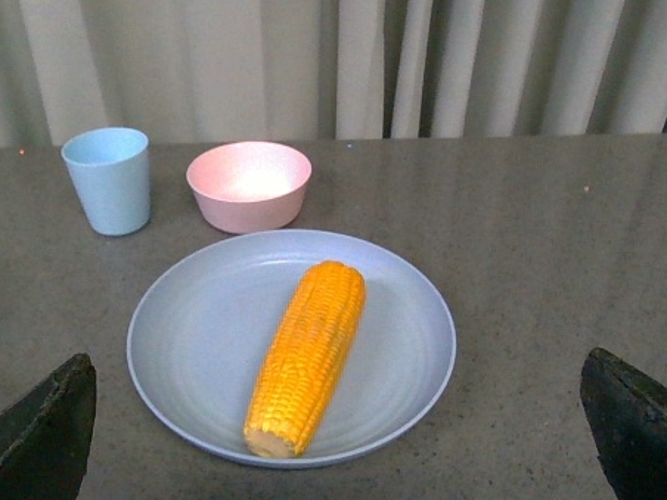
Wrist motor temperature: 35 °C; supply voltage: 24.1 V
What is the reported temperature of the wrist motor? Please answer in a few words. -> 35 °C
How far does the camera sit from the corn at pixel [306, 354]? Answer in cm. Answer in JSON. -> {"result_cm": 35.6}
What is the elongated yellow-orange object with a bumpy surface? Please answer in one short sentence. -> It is an ear of corn.
Based on this photo, what's the distance between point [565, 5] and the corn at pixel [306, 354]? Answer in cm. Answer in JSON. -> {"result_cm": 54.6}
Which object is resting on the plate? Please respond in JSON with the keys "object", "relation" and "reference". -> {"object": "ear of corn", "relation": "on", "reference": "plate"}
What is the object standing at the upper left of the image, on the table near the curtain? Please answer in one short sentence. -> It is a light blue cup.
Is point [146, 211] further away from the camera than point [348, 36]? Answer in JSON. -> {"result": false}
Quick one: depth of point [396, 424]? Answer in cm. Answer in JSON. -> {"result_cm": 35.4}
